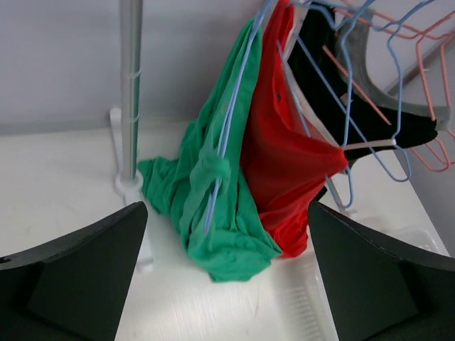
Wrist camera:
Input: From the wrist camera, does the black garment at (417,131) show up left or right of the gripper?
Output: right
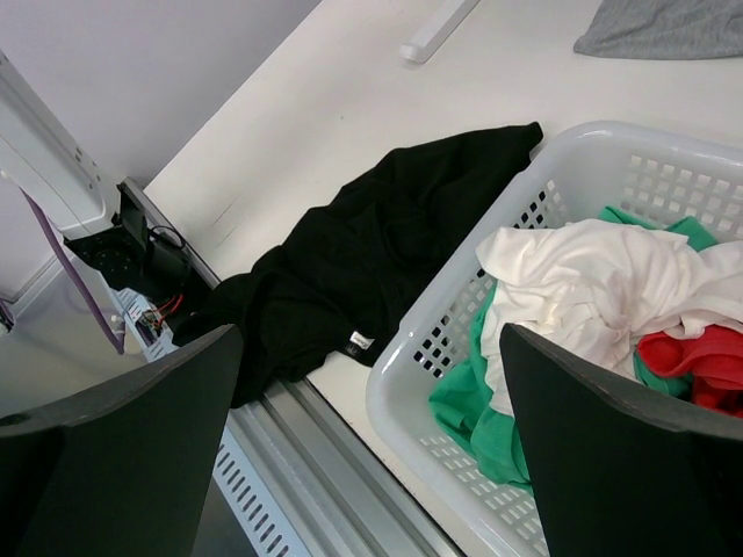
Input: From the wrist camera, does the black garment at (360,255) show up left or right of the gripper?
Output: left
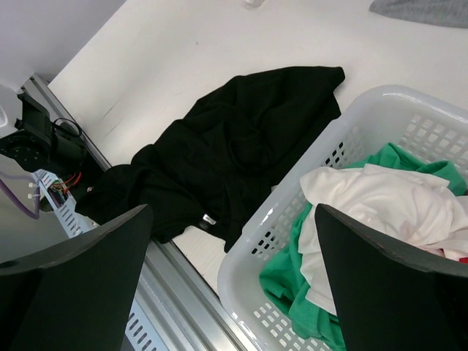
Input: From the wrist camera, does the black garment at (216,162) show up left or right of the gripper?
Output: left
